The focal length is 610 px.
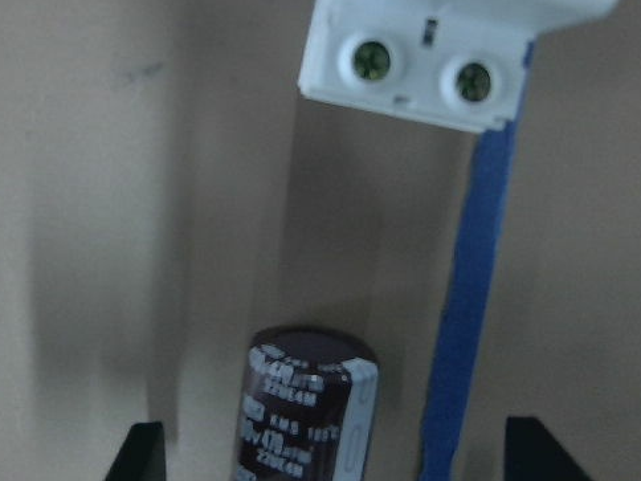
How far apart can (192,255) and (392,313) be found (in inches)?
2.06

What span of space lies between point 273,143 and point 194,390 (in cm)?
6.6

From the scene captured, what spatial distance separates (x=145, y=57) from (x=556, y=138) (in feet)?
0.329

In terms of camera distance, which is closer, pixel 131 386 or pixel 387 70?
pixel 387 70

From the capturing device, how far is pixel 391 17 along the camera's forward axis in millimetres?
99

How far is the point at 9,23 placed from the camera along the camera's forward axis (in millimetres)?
133

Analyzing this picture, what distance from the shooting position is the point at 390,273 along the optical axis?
15.5cm

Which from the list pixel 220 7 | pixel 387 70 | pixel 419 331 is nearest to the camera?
pixel 387 70

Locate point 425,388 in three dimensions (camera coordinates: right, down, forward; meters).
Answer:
(0.027, 0.039, 0.163)

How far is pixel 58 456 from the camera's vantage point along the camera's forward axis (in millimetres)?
157

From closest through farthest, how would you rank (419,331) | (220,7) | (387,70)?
(387,70) < (220,7) < (419,331)

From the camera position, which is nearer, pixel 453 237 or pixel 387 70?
pixel 387 70

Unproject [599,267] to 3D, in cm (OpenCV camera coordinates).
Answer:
(7.1, 0.7, 16.0)

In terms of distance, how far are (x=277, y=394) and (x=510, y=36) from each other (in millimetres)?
83

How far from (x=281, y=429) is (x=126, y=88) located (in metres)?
0.084

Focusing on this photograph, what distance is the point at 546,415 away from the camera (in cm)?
16.8

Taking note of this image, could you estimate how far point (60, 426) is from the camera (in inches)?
6.10

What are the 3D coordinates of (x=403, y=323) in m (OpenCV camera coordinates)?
(0.021, 0.021, 0.158)

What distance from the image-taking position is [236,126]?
0.470 feet

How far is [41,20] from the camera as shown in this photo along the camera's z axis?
0.438 feet

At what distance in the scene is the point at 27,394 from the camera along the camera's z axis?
152 mm

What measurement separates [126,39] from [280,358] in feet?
0.262

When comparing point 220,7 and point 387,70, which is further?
point 220,7
